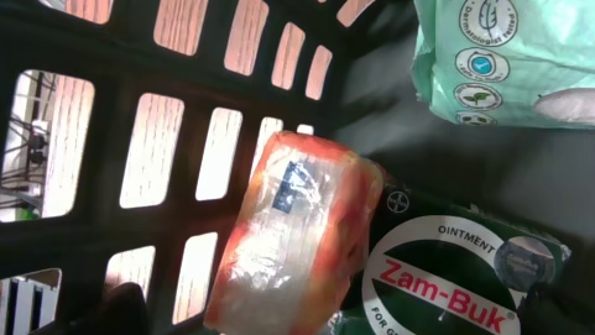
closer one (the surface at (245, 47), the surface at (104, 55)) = surface at (104, 55)
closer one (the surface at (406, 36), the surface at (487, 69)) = surface at (487, 69)
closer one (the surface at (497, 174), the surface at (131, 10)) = surface at (131, 10)
